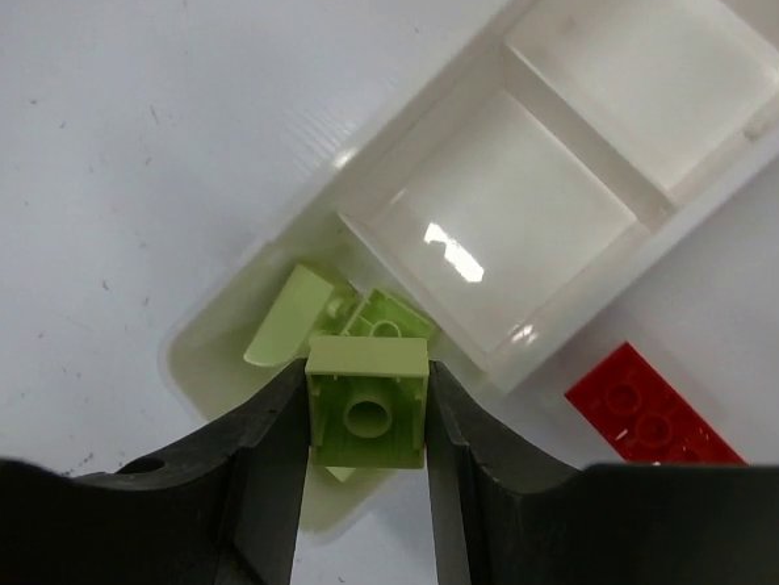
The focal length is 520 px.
the red lego brick at x=646, y=421 sideways correction ... Right: 10.4 cm
forward gap from the fingertips along the approach axis to the red lego brick at x=646, y=421 ... 1.1 cm
